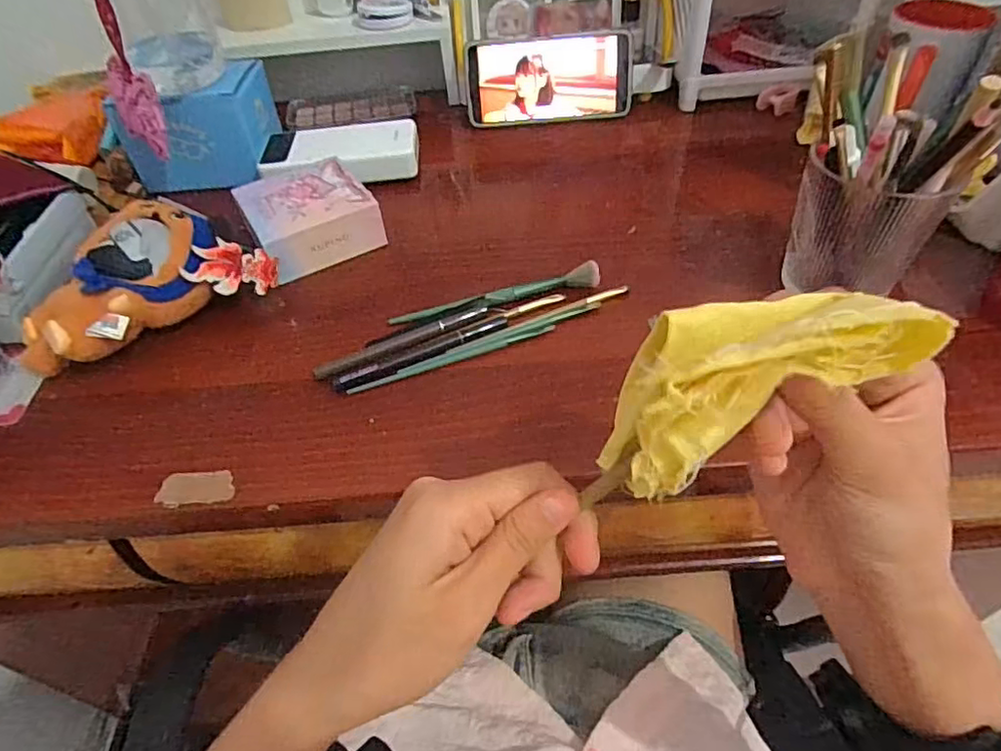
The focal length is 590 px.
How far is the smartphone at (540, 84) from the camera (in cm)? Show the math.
Opposite edges: (466, 84), (633, 72)
True span parallel to the image plane ~ 17.0 cm
Span in the image = sqrt((633 - 466)**2 + (84 - 72)**2) = 167 px
Depth = focal length * true span / span in the image = 590 * 17.0 / 167 = 60.1 cm
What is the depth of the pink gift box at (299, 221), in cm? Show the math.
Opposite edges: (256, 240), (373, 196)
True span parallel to the image plane ~ 10.5 cm
Span in the image = sqrt((373 - 256)**2 + (240 - 196)**2) = 125 px
Depth = focal length * true span / span in the image = 590 * 10.5 / 125 = 49.6 cm
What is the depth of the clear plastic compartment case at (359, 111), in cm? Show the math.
Opposite edges: (285, 116), (416, 102)
True span parallel to the image plane ~ 14.6 cm
Span in the image = sqrt((416 - 285)**2 + (116 - 102)**2) = 132 px
Depth = focal length * true span / span in the image = 590 * 14.6 / 132 = 65.3 cm
